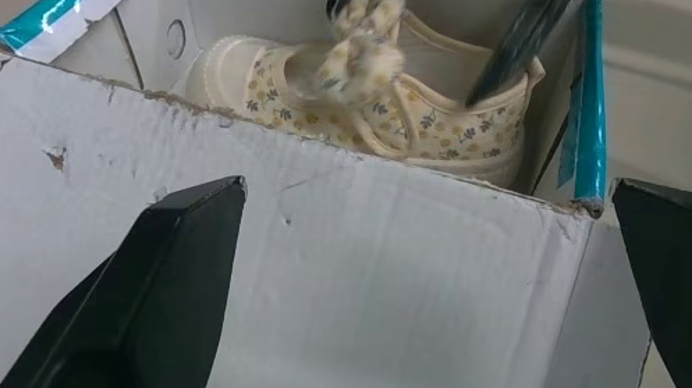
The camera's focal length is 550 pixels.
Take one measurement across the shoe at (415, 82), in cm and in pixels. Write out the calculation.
Actual size ≈ 12.4 cm
Endpoints: (241, 36), (524, 111)
Apparent size = √((524 − 241)² + (111 − 36)²) = 293 px
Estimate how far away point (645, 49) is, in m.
0.375
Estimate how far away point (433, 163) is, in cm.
21.5
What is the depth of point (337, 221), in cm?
14.4
